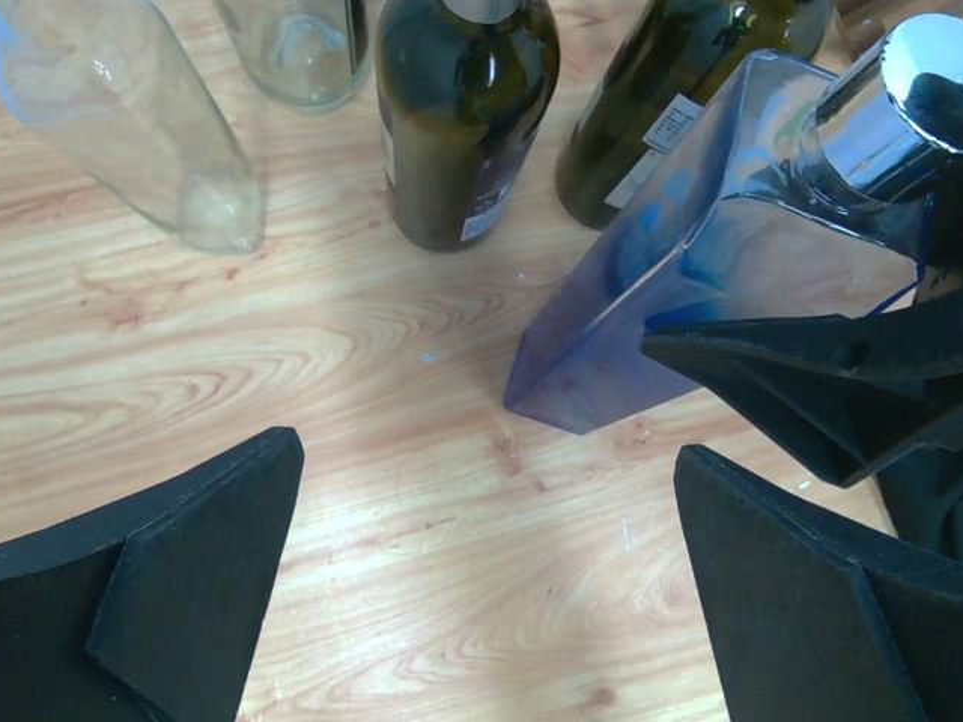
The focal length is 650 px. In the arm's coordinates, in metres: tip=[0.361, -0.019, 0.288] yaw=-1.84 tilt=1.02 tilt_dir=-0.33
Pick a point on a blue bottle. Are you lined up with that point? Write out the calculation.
Blue bottle: pixel (771, 229)
Going straight down, the gripper lands at: (444, 455)
Gap right in the image ≈ 0.070 m
Gap up in the image ≈ 0.056 m
Image right, in the arm's axes = (cos(yaw), sin(yaw)) = (cos(-1.84), sin(-1.84)) = (-0.266, -0.964)
Image up, in the arm's axes = (-sin(yaw), cos(yaw)) = (0.964, -0.266)
Move = gap right × image right + gap up × image up = 0.070 × (-0.266, -0.964) + 0.056 × (0.964, -0.266) = (0.035, -0.082) m
Goal = tip + move = (0.361, -0.019) + (0.035, -0.082) = (0.396, -0.101) m
Distance to move = √(0.035² + (-0.082)²) = 0.089 m
Lined up (within 0.02 m)? 0.089 ≥ 0.02, so no
